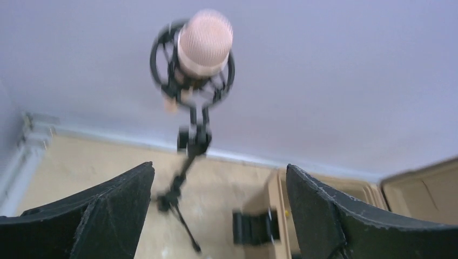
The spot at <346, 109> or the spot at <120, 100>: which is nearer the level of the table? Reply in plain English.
It's the spot at <120, 100>.
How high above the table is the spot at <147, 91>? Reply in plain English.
It's 5.9 inches up.
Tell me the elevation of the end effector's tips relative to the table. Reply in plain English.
The drop is 14.2 inches.
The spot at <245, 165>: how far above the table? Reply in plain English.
Its height is 0.0 inches.
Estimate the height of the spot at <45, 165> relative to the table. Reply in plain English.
It's 0.0 inches up.
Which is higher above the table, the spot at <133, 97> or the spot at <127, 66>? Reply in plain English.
It's the spot at <127, 66>.
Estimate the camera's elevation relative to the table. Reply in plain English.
It's 19.4 inches up.
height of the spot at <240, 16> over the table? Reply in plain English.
Its height is 13.5 inches.
